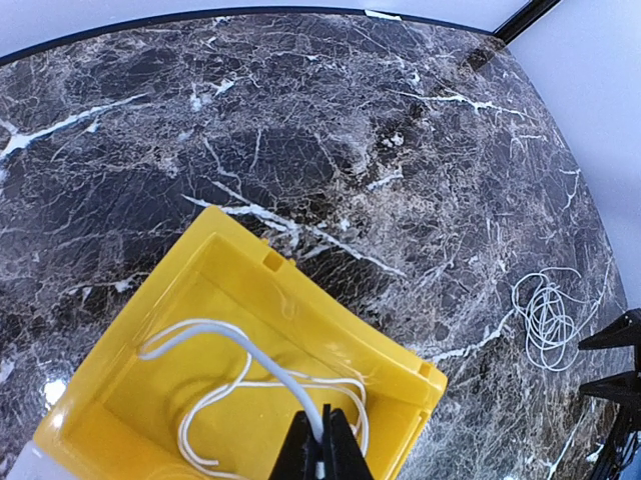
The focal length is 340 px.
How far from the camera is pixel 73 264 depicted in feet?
0.556

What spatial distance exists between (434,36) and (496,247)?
0.993 feet

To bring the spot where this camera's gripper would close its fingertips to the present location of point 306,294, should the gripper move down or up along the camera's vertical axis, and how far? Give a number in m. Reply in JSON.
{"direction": "up", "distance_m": 0.032}

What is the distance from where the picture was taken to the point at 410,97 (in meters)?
0.327

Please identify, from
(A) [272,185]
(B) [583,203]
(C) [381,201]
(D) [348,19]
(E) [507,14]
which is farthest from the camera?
(E) [507,14]

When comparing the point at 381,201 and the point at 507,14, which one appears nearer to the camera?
the point at 381,201

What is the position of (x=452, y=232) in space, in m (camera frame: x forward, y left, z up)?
(0.293, -0.126, 0.008)

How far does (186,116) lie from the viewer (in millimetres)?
224

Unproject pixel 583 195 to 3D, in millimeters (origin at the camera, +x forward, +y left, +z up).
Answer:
(468, -474, 81)

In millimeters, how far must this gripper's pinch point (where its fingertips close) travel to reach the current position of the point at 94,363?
80

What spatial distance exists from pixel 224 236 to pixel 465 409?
246 millimetres

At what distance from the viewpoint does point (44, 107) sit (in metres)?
0.181

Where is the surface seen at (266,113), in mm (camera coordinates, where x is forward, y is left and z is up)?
(251, 35, 99)

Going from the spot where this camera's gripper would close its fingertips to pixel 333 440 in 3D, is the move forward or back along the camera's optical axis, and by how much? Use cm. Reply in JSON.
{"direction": "back", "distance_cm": 1.9}

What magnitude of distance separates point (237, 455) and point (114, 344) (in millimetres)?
115

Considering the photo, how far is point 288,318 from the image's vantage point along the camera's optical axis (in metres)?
0.167

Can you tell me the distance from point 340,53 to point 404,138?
10.8cm

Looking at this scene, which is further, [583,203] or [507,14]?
[507,14]

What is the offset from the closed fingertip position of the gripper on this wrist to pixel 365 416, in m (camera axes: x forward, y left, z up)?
(0.113, -0.032, -0.061)

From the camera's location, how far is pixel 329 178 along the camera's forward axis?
0.256 meters

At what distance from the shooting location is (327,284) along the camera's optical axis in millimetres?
231

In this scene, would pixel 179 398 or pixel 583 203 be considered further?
pixel 583 203

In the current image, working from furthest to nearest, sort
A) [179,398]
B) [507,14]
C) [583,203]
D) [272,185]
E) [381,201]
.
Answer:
[507,14], [583,203], [381,201], [272,185], [179,398]

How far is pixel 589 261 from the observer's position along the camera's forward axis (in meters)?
0.413

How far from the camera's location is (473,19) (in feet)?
1.600

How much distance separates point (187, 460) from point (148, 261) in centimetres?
11.9

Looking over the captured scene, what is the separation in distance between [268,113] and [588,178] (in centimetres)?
66.7
